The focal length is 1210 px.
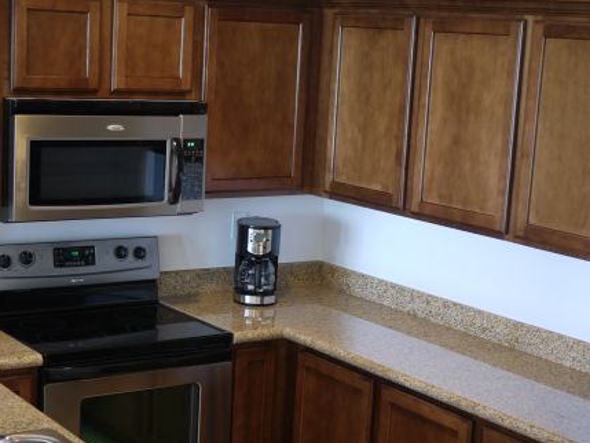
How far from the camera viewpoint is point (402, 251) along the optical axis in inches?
187

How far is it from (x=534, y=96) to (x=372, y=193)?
86 centimetres

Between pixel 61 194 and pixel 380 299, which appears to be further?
pixel 380 299

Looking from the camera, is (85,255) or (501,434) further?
(85,255)

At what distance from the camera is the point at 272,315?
4515 millimetres

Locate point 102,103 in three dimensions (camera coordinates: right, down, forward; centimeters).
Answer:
(-64, -39, 406)

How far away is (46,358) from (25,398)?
0.46 ft

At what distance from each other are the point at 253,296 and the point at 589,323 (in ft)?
4.26

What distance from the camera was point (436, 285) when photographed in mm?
4593

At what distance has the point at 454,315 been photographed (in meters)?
4.49

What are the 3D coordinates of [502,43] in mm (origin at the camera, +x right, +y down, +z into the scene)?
(652, -558, 3834)

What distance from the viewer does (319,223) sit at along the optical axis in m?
5.14

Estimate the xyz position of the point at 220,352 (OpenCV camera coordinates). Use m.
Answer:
(-0.26, 0.46, 4.19)

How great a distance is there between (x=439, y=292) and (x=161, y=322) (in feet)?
3.48

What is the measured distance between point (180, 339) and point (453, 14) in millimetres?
1415

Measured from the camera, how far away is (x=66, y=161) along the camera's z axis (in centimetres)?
405

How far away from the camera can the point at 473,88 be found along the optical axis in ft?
13.0

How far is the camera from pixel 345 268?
5042 mm

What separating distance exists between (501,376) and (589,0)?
1.20 m

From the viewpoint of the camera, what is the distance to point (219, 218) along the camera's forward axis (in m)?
4.84
